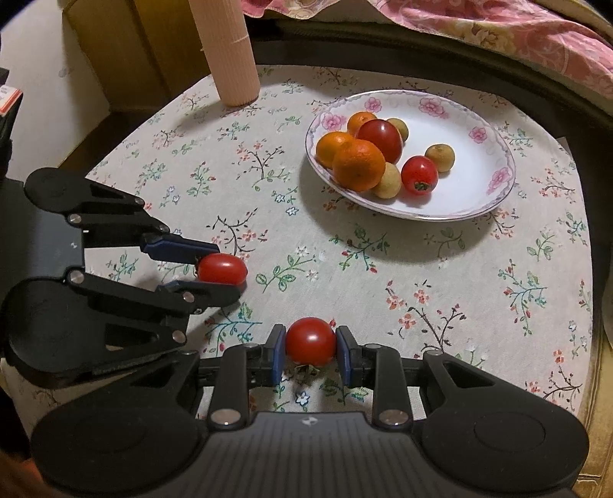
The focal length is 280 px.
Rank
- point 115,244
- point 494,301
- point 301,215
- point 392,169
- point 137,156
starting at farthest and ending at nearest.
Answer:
point 137,156
point 301,215
point 392,169
point 494,301
point 115,244

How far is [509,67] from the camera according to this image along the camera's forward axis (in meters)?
0.226

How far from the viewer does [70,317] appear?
8.4 cm

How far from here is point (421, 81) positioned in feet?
0.985

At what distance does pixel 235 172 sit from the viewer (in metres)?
0.269

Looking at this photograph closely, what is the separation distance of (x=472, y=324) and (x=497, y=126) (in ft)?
0.834

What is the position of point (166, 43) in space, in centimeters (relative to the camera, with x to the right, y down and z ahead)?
(-37.9, -58.9, 51.5)

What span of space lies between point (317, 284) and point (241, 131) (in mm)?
217

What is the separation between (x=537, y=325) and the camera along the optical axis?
155mm

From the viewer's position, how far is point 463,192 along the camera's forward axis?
20.8cm

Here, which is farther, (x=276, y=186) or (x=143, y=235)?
(x=276, y=186)

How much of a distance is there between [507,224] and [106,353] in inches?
10.98

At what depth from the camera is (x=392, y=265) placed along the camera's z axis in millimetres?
198

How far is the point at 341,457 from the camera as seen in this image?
0.150 ft

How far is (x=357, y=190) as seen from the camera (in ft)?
0.626

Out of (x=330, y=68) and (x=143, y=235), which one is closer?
(x=143, y=235)

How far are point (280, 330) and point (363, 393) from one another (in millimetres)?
71

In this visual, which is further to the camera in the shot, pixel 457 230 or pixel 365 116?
pixel 365 116

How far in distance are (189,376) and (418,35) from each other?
415 mm

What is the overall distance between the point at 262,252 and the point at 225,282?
0.045 m

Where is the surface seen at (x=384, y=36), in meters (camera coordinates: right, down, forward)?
(0.100, -0.307, 0.283)

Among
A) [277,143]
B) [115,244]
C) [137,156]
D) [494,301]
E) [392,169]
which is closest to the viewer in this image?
[115,244]

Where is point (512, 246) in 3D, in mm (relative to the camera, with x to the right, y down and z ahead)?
(162, -15, 188)
